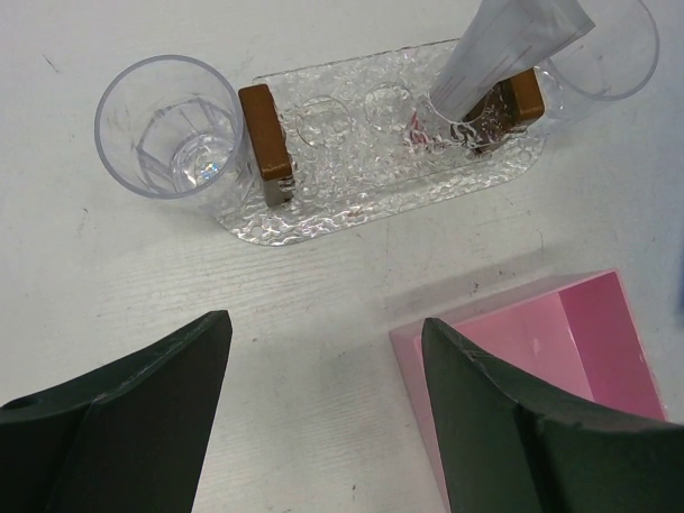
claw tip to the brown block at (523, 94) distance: 23 centimeters
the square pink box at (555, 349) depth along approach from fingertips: 10 centimeters
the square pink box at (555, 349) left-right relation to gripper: right
